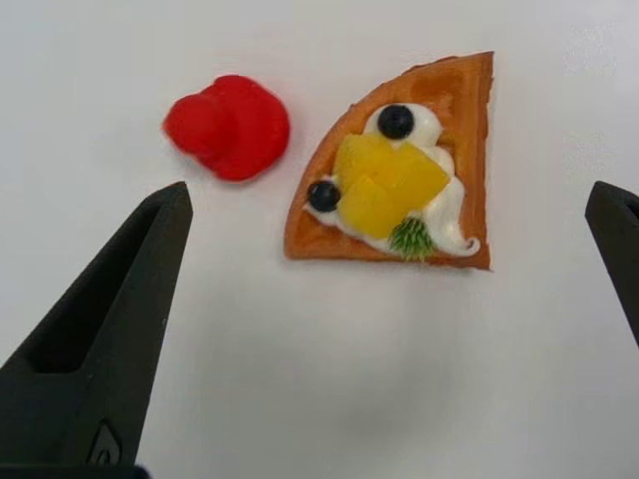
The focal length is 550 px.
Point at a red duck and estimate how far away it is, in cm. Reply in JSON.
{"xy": [229, 127], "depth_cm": 22.6}
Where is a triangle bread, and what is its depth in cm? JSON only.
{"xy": [402, 168], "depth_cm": 18.8}
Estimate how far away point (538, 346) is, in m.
0.24
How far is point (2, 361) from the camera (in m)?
0.30
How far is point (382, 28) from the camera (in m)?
0.24
